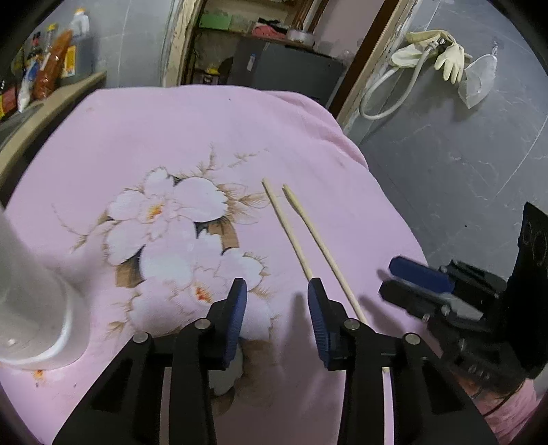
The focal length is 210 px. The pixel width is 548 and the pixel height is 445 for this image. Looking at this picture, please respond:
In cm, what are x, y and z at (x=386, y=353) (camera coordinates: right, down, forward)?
(4.2, 4.6, 6.2)

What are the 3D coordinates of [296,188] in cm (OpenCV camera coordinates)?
(2.2, -4.4, 21.2)

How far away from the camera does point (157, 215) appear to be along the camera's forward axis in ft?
0.453

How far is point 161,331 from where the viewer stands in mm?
95

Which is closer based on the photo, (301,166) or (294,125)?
(301,166)

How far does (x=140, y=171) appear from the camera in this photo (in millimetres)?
156

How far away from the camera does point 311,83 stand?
931mm

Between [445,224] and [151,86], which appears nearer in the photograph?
[151,86]

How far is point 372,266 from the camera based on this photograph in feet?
0.590

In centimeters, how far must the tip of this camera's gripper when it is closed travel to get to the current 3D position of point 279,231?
5.4

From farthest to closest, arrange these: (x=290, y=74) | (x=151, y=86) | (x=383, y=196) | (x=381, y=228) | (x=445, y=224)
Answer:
(x=290, y=74) → (x=445, y=224) → (x=151, y=86) → (x=383, y=196) → (x=381, y=228)

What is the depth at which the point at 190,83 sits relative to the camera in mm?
1261

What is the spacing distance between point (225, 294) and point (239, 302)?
0.087 feet

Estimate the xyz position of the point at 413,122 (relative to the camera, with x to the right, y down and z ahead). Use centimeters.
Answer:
(53.2, -41.9, 59.9)

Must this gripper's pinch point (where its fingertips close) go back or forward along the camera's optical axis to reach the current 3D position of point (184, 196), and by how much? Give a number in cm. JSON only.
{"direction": "forward", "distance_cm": 2.6}

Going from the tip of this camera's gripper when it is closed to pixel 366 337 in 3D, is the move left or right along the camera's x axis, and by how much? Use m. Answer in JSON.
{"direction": "right", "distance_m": 0.035}

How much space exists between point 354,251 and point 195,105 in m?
0.280

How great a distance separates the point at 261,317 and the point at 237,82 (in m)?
1.304

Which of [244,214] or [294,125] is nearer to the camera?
[244,214]

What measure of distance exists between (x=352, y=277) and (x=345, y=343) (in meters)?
0.102

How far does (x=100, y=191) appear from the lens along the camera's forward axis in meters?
0.131

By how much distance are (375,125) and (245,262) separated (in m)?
0.930

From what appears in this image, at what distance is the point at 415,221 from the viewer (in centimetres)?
65.7

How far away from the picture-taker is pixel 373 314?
148 millimetres

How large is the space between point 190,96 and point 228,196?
0.729ft

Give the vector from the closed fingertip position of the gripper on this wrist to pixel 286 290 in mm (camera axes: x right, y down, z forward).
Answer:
(8, 6, 11)

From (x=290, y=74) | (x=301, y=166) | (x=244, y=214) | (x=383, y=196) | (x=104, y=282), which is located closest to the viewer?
(x=104, y=282)
